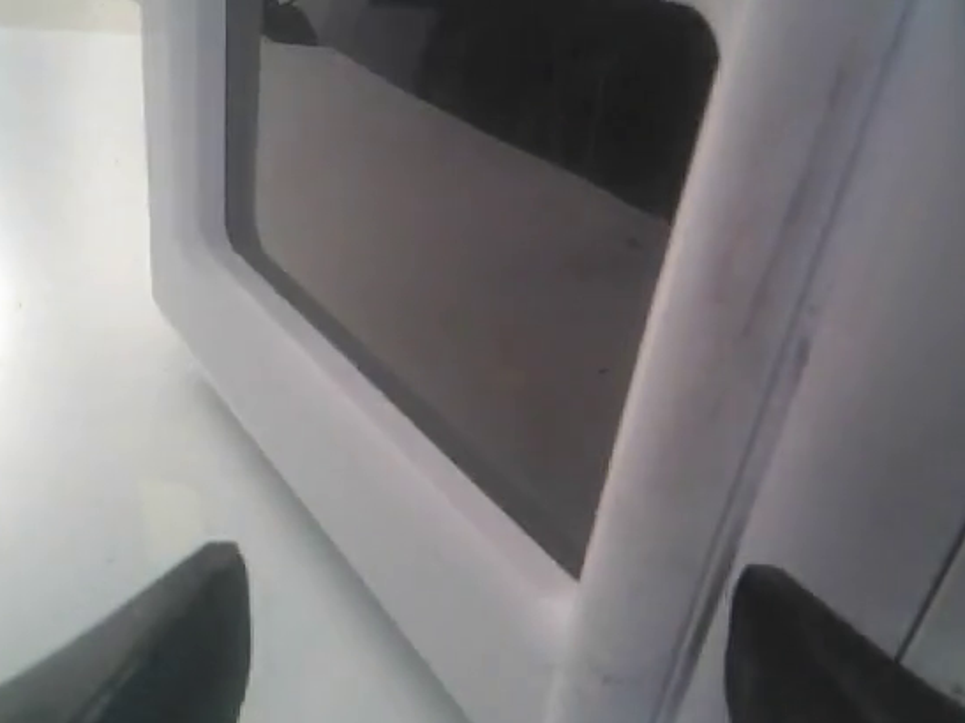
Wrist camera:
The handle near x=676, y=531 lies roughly 3 centimeters from the fingertips.
